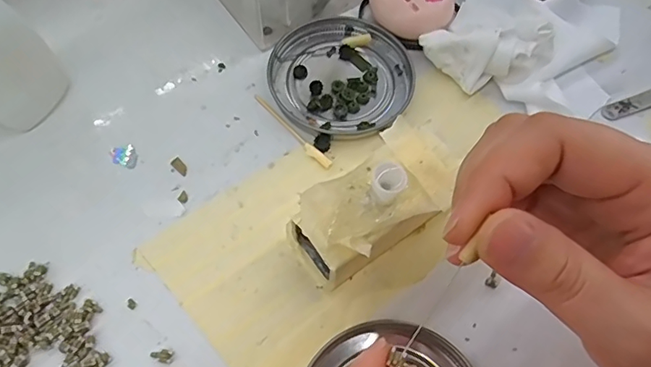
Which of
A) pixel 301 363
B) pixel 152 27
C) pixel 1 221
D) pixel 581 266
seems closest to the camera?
pixel 581 266

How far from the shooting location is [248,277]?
0.235m

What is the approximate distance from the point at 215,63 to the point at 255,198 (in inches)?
3.46

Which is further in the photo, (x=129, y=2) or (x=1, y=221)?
(x=129, y=2)

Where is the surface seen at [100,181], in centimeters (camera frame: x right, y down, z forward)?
(-11.2, -0.1, 25.5)

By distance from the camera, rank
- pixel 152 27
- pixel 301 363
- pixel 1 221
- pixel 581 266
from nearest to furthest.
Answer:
pixel 581 266 < pixel 301 363 < pixel 1 221 < pixel 152 27

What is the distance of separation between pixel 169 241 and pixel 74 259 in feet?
0.140

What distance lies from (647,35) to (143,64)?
306 millimetres

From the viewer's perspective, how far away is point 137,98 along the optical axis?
0.276 meters

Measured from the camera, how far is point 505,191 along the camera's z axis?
142mm

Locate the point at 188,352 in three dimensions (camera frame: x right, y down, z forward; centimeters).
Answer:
(-5.9, 7.3, 22.0)

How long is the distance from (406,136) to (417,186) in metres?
0.027

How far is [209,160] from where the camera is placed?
262 millimetres

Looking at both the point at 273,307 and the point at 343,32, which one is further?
the point at 343,32

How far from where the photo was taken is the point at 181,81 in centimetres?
28.4

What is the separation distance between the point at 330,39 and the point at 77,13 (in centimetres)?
14.9

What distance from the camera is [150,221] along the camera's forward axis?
0.246 m

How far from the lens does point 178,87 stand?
0.922 feet

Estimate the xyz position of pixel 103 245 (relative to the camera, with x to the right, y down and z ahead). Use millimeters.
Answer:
(-104, 29, 240)

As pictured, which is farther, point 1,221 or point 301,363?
point 1,221

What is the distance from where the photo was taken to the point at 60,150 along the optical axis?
0.856 feet

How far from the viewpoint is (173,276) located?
9.22 inches

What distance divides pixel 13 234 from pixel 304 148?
5.65 inches
